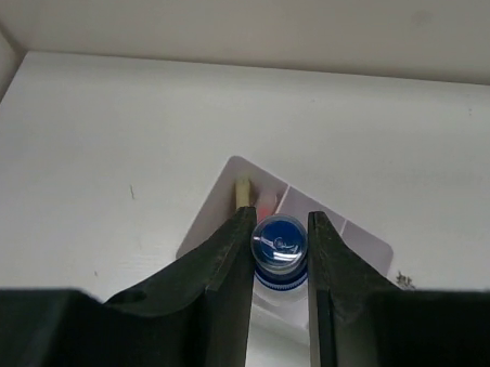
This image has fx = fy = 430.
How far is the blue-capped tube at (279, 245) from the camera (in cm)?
13.0
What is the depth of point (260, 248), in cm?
12.5
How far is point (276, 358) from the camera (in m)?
0.373
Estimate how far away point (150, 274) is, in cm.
40.9
